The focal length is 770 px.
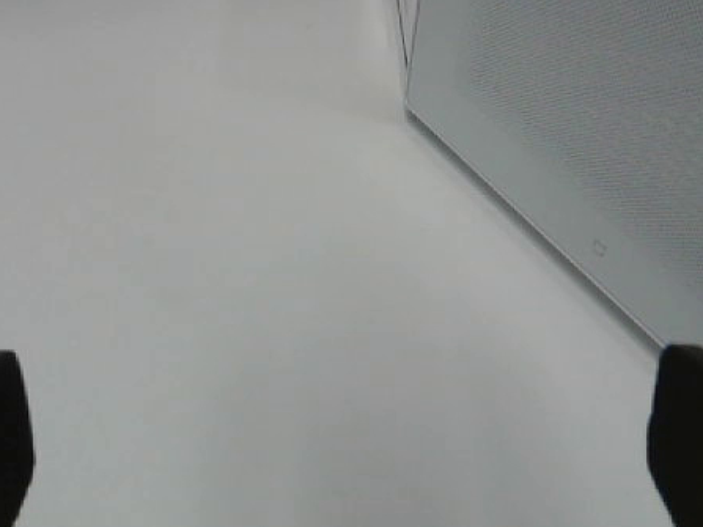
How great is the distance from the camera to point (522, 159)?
43.7 centimetres

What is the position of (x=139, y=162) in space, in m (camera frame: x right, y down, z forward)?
(-0.135, -0.064, 0.490)

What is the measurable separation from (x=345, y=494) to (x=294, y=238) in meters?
0.15

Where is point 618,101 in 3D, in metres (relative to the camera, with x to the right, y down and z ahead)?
(0.124, -0.075, 0.359)

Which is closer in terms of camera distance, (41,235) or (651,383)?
(651,383)

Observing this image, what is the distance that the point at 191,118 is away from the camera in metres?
0.52

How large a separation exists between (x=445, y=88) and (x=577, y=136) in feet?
0.35

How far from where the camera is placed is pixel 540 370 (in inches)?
15.96

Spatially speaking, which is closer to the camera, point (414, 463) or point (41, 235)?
point (414, 463)

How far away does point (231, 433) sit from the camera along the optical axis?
0.38 metres

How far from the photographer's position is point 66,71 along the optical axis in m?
0.55

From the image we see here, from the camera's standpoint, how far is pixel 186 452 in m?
0.37

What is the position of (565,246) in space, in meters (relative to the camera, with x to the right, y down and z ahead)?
(0.120, -0.010, 0.439)

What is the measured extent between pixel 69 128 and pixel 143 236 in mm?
113

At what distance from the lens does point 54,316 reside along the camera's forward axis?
415 mm

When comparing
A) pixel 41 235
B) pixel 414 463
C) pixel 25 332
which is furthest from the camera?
pixel 41 235

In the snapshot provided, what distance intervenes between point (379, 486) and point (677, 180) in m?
0.19

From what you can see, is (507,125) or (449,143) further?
(449,143)

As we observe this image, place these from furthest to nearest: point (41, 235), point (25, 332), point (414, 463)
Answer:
point (41, 235), point (25, 332), point (414, 463)

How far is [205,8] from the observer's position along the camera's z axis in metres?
0.60

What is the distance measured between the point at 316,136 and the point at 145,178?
0.11 m

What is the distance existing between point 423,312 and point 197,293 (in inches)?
4.90

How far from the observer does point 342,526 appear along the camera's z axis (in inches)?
13.84
